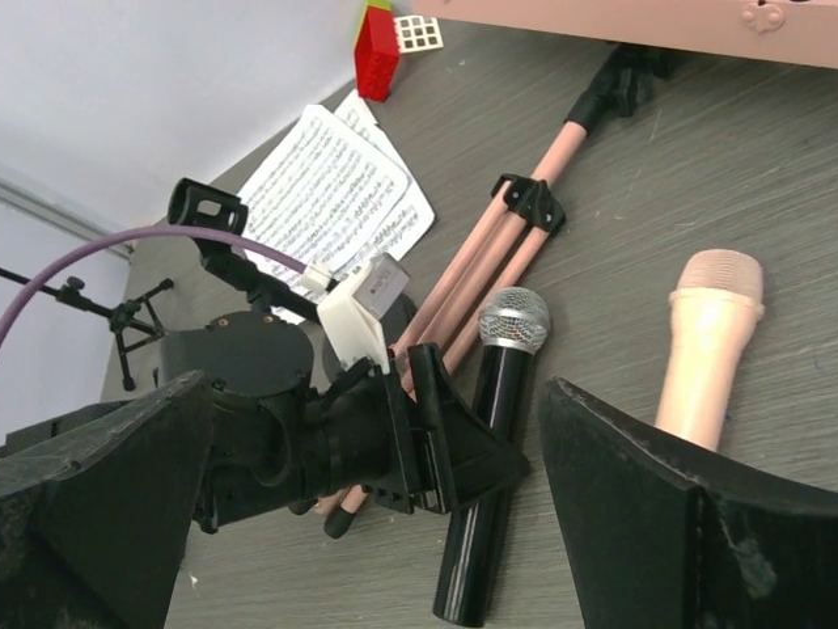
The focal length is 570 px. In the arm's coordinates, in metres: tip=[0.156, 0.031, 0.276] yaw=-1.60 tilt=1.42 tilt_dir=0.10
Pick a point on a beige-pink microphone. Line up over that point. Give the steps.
Beige-pink microphone: at (706, 341)
Where the gripper would land: (672, 522)
Gap right in the picture: about 0.049 m
Gap up in the picture: about 0.088 m
Picture right, in the arm's axes = (cos(yaw), sin(yaw)) = (cos(-1.60), sin(-1.60)) = (-0.029, -1.000)
Picture up, in the arm's axes = (-sin(yaw), cos(yaw)) = (1.000, -0.029)
Move = gap right * picture right + gap up * picture up = 0.049 * (-0.029, -1.000) + 0.088 * (1.000, -0.029) = (0.087, -0.052) m
New position = tip + move = (0.156, 0.031) + (0.087, -0.052) = (0.243, -0.021) m
Length of the move = sqrt(0.087^2 + (-0.052)^2) = 0.101 m
Lined up already (within 0.02 m)? 0.101 >= 0.02, so no
